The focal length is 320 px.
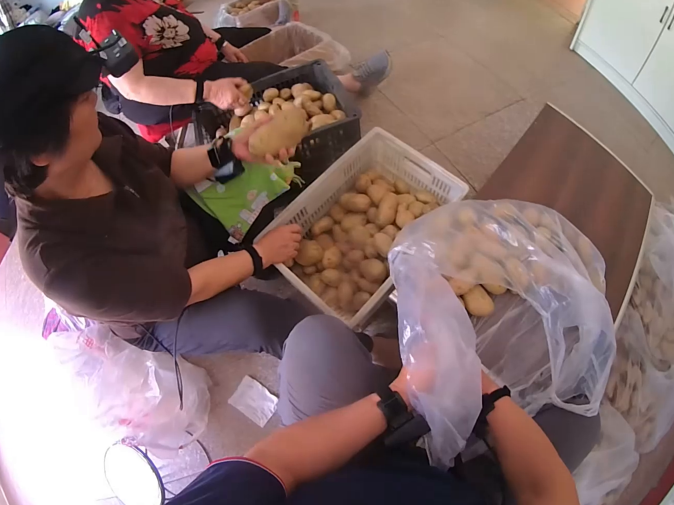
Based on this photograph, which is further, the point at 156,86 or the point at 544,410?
the point at 156,86

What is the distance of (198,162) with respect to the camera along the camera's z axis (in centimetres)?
62.1

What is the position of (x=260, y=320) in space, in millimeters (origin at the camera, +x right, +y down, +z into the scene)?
(-137, 122, 549)

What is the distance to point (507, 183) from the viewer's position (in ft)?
2.539

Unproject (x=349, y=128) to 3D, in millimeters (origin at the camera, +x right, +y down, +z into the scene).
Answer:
(37, -365, 888)

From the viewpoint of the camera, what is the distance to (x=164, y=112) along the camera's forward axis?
848mm

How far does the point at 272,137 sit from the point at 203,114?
55.7 cm

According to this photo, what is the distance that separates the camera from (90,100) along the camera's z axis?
0.303 m

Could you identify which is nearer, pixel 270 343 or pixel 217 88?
pixel 270 343

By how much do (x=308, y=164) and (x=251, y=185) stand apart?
28.0cm

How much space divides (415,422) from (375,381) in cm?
9.3

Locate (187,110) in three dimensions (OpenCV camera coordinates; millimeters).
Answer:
(-637, -600, 1145)

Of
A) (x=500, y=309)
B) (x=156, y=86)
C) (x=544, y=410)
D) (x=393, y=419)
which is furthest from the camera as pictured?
(x=156, y=86)

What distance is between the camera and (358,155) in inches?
34.38

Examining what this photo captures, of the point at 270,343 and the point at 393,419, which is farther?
the point at 270,343

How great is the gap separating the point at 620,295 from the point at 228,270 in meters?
1.012

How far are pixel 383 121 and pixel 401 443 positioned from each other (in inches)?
45.20

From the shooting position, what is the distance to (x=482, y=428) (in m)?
0.474

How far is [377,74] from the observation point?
3.658 ft

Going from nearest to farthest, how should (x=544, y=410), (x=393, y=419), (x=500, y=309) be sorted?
(x=393, y=419) < (x=544, y=410) < (x=500, y=309)

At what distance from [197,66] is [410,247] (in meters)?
0.898

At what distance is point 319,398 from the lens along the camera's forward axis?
0.438 meters

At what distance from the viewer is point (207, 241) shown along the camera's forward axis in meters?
0.753
